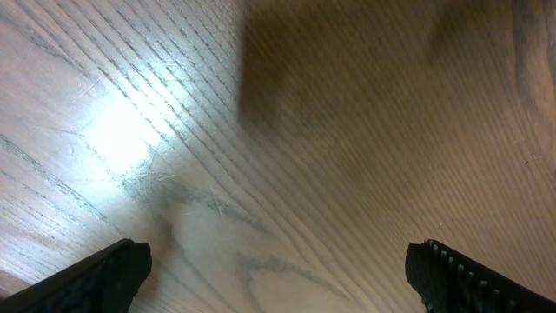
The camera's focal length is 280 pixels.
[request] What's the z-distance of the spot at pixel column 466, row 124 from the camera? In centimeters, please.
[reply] 17.8 cm.
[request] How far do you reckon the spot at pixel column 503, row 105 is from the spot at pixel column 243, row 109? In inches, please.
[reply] 6.3 in.
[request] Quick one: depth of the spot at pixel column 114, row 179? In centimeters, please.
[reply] 17.8 cm.
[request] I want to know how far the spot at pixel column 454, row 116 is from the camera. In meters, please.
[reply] 0.175 m.
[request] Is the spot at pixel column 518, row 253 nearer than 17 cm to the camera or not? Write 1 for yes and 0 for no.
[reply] 0
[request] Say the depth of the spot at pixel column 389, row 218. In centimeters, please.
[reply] 20.8 cm.
